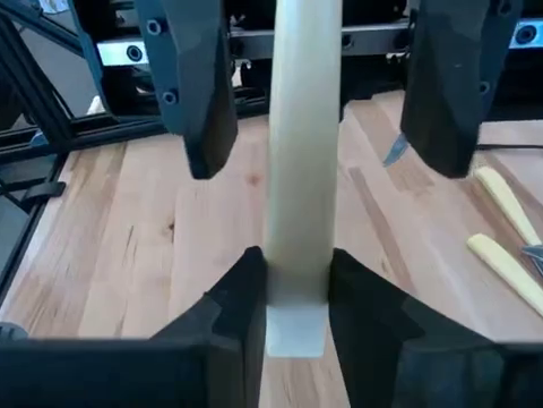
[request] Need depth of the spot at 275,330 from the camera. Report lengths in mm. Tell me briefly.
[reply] The spot at 275,330 sits 102 mm from the camera.
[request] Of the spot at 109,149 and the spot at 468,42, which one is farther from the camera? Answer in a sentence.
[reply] Measured from the camera, the farther of the spot at 468,42 and the spot at 109,149 is the spot at 109,149.
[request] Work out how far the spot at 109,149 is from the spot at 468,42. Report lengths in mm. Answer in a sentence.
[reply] Measured point to point, the spot at 109,149 and the spot at 468,42 are 571 mm apart.
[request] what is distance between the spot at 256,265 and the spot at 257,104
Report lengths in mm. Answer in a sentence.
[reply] The vector from the spot at 256,265 to the spot at 257,104 has a length of 512 mm.
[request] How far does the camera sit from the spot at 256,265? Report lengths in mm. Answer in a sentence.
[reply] From the lens, the spot at 256,265 is about 92 mm away.
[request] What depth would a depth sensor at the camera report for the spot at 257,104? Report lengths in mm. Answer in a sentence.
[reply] Measured from the camera, the spot at 257,104 is 575 mm away.
